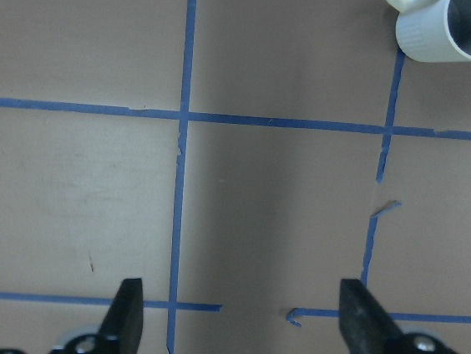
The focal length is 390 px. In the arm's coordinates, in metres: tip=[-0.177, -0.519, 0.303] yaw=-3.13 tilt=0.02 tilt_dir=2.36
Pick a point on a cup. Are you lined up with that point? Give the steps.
Cup: pixel (436, 18)
Spot straight below the gripper: (217, 173)
Offset right in the picture ≈ 0.200 m
Offset up in the picture ≈ 0.156 m
Picture right, in the arm's axes = (cos(yaw), sin(yaw)) = (cos(-3.13), sin(-3.13)) = (-1.000, -0.012)
Picture up, in the arm's axes = (-sin(yaw), cos(yaw)) = (0.012, -1.000)
Move = offset right * picture right + offset up * picture up = 0.200 * (-1.000, -0.012) + 0.156 * (0.012, -1.000) = (-0.198, -0.158) m
Goal = tip + move = (-0.177, -0.519) + (-0.198, -0.158) = (-0.375, -0.677) m
Distance to move = sqrt((-0.198)^2 + (-0.158)^2) = 0.253 m
Lined up (within 0.02 m)? 0.253 >= 0.02, so no
